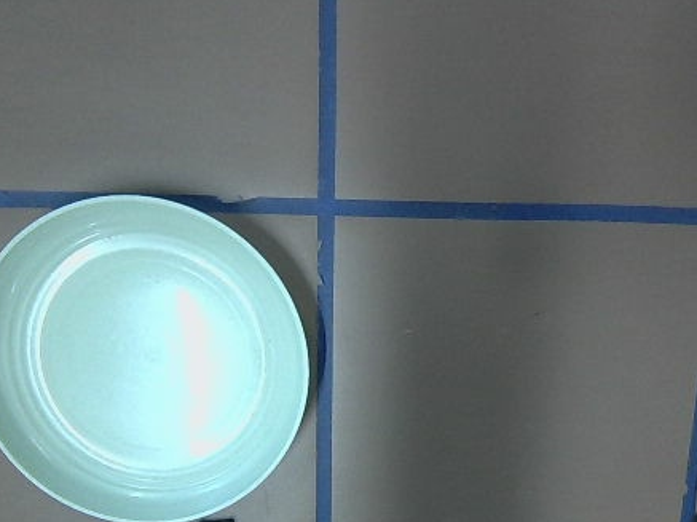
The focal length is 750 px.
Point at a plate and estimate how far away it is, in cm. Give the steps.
Position in the image: (141, 355)
Edge pixels: (15, 238), (260, 483)
Size in the image = √((260 − 15)² + (483 − 238)²) = 346 px
True size ≈ 19.5 cm
Depth = focal length × true size / size in the image = 750 × 19.5 / 346 = 42.3 cm
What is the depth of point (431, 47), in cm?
41.4
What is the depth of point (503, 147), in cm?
42.7
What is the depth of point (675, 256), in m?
0.444
